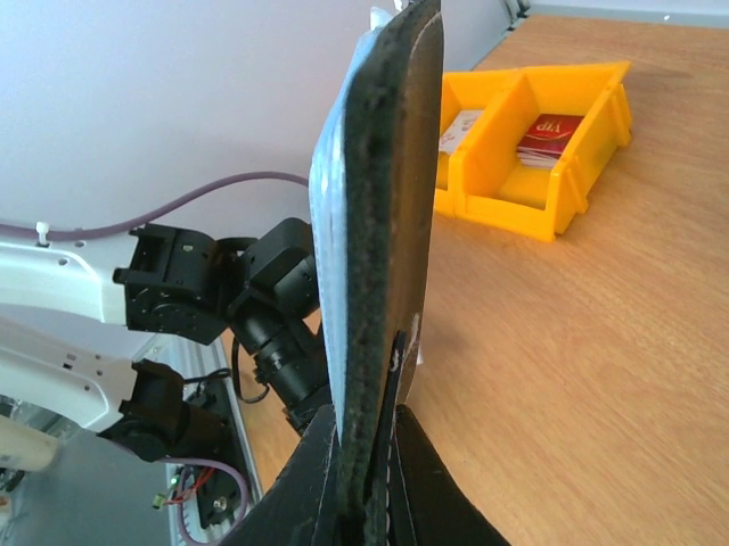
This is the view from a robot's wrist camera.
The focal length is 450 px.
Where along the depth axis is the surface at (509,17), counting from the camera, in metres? 0.760 m, roughly.
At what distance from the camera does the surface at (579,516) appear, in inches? Depth: 12.2 in.
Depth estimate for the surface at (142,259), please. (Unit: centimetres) The depth is 33.2 cm.
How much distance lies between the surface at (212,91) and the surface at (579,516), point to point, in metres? Somewhere around 0.653 m.
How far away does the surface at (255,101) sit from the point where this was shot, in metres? Maybe 0.670 m.
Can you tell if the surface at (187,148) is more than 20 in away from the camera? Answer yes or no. Yes.
